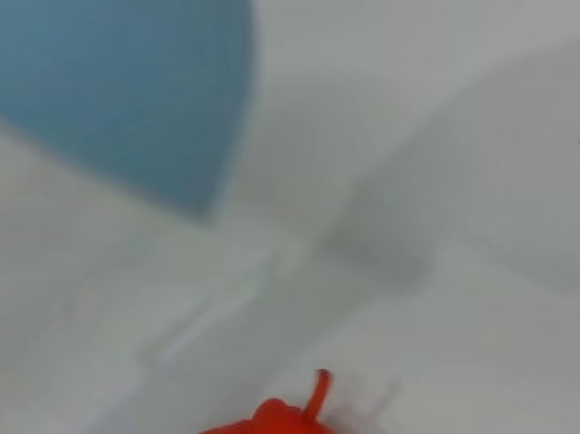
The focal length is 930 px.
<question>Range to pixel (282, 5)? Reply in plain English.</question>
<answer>Pixel (282, 5) lies at roughly 538 millimeters from the camera.</answer>
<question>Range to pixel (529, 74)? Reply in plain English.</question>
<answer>Pixel (529, 74) lies at roughly 407 millimeters from the camera.</answer>
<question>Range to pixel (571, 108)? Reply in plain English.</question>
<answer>Pixel (571, 108) lies at roughly 385 millimeters from the camera.</answer>
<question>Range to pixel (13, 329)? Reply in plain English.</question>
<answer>Pixel (13, 329) lies at roughly 530 millimeters from the camera.</answer>
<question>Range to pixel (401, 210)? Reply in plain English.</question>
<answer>Pixel (401, 210) lies at roughly 409 millimeters from the camera.</answer>
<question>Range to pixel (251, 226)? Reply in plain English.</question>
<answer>Pixel (251, 226) lies at roughly 459 millimeters from the camera.</answer>
